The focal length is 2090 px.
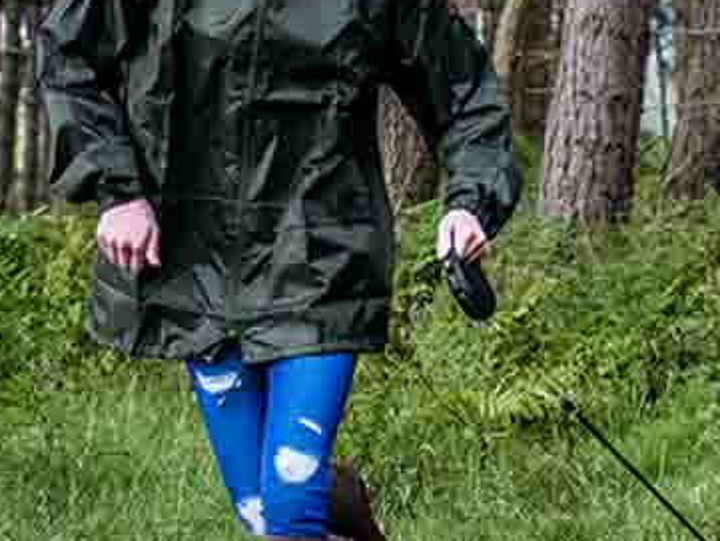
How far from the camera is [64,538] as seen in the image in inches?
261

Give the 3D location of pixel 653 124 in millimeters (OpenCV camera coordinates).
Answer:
(10112, -5029, 71474)

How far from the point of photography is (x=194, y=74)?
14.1 ft

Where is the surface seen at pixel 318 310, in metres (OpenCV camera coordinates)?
(-0.08, 0.08, 4.21)

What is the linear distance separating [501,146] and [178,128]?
0.67 metres

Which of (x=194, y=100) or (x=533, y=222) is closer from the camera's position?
(x=194, y=100)

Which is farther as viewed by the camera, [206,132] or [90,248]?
[90,248]

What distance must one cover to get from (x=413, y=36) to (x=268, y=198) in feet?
1.52

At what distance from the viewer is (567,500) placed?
6.96 m

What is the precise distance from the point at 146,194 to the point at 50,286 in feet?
18.9

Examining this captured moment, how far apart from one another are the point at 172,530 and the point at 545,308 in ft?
8.80

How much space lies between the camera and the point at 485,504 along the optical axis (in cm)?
686

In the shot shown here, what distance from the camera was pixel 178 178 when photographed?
434 centimetres

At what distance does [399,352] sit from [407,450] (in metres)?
1.46

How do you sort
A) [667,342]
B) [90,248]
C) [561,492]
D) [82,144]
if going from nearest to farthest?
1. [82,144]
2. [561,492]
3. [667,342]
4. [90,248]

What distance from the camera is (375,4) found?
14.1ft

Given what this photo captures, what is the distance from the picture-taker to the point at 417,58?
438 centimetres

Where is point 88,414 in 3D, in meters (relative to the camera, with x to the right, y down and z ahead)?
(-1.03, 0.55, 8.26)

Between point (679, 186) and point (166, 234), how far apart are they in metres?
10.3

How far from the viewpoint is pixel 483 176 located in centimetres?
433

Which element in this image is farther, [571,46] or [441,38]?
[571,46]

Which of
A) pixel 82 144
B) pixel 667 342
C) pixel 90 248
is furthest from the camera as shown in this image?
pixel 90 248

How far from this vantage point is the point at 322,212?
4.24 metres
